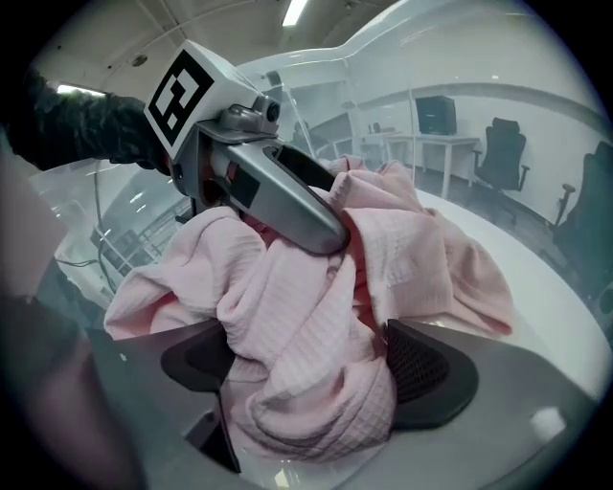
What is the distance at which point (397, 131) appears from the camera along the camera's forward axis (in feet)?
6.619

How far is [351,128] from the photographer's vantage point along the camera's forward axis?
2.964 meters

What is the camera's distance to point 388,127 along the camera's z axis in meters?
2.149

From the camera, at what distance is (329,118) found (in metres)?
3.417
